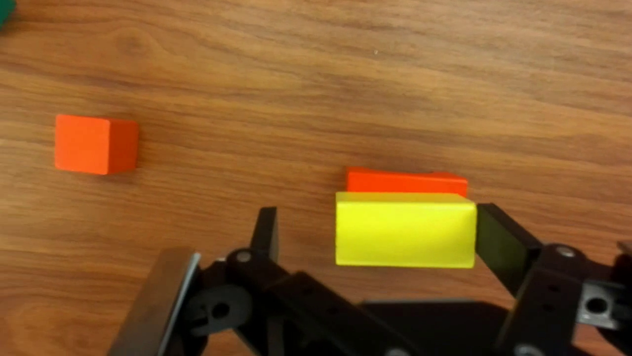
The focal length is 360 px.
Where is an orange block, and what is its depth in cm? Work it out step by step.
Location: (95, 141)
Endpoints: (93, 173), (98, 118)
Span in the image = sqrt((98 - 93)^2 + (173 - 118)^2) = 55 px
Actual span: about 3.0 cm
Distance from the camera = focal length * actual span / span in the image = 360 * 3.0 / 55 = 19.6 cm
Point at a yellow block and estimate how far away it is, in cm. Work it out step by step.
Location: (400, 229)
Endpoints: (336, 228), (475, 231)
Span in the image = sqrt((475 - 336)^2 + (231 - 228)^2) = 139 px
Actual span: about 5.8 cm
Distance from the camera = focal length * actual span / span in the image = 360 * 5.8 / 139 = 15.0 cm
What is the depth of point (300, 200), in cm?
22.7
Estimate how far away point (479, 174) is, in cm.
21.8
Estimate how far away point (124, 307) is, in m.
0.243
